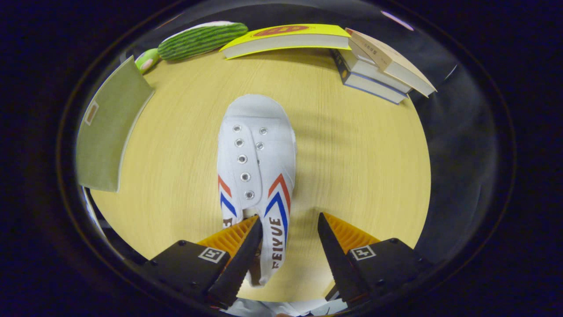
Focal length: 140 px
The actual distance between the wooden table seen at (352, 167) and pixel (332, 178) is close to 3.7 cm.
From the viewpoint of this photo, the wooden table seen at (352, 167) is 18.0 cm away.
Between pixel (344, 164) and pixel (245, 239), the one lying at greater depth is pixel (344, 164).
